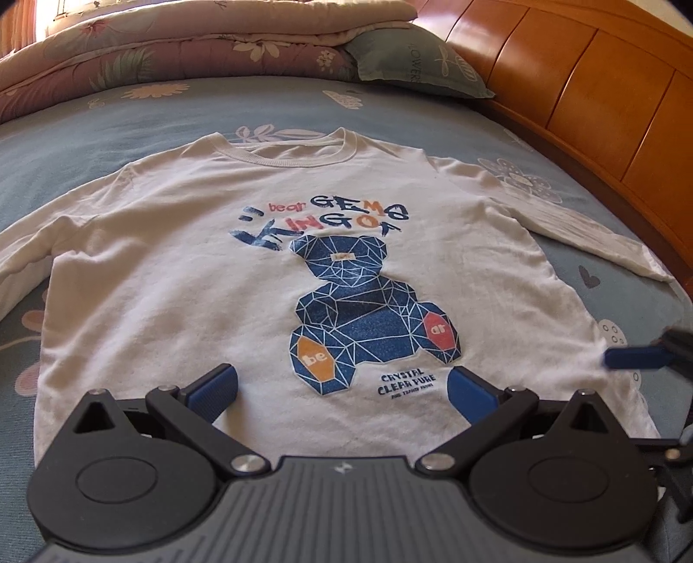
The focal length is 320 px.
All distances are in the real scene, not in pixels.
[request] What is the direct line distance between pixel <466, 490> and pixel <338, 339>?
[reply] 12.6 cm
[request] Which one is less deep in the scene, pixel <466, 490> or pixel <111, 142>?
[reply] pixel <466, 490>
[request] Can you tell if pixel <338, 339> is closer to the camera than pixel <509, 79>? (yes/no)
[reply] yes
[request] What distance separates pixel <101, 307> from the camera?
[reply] 15.1 cm
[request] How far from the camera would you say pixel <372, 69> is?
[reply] 65.5 cm
